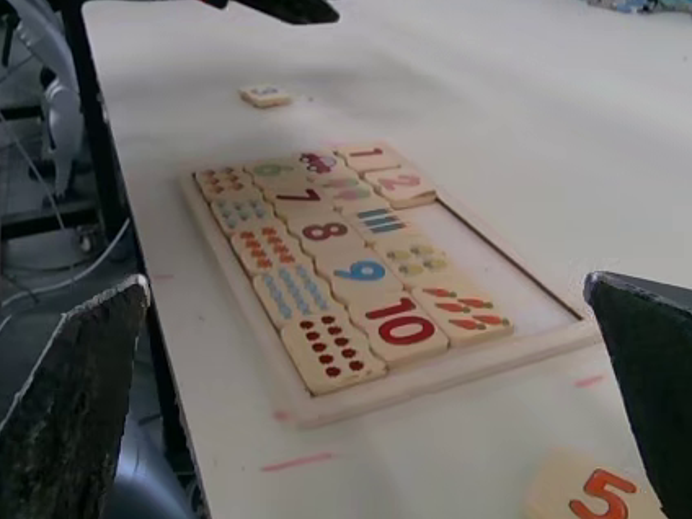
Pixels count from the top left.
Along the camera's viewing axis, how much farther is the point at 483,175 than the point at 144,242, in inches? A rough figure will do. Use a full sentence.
The offset in depth of the point at 483,175 relative to the point at 144,242 is 3 in.
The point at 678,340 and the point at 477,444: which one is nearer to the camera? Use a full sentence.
Between the point at 678,340 and the point at 477,444, the lens is nearest to the point at 678,340.
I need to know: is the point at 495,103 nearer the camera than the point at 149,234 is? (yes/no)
No
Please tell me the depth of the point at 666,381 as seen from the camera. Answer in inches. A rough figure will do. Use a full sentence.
From the look of it, the point at 666,381 is 3 in from the camera.
